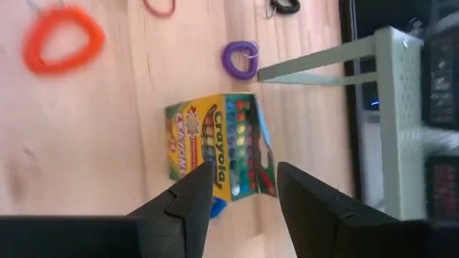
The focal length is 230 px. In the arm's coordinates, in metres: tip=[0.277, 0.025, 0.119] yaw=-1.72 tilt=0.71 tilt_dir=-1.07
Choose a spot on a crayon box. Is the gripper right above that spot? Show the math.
Crayon box: pixel (217, 133)
Going straight down, the gripper lands at: (156, 155)
Gap right in the image ≈ 0.013 m
Gap up in the image ≈ 0.018 m
Image right, in the arm's axes = (cos(yaw), sin(yaw)) = (cos(-1.72), sin(-1.72)) = (-0.149, -0.989)
Image up, in the arm's axes = (-sin(yaw), cos(yaw)) = (0.989, -0.149)
Move = gap right × image right + gap up × image up = 0.013 × (-0.149, -0.989) + 0.018 × (0.989, -0.149) = (0.016, -0.016) m
Target = tip + move = (0.277, 0.025) + (0.016, -0.016) = (0.293, 0.009) m
Length of the move = √(0.016² + (-0.016)²) = 0.023 m
Lined up (within 0.02 m)? 0.023 ≥ 0.02, so no
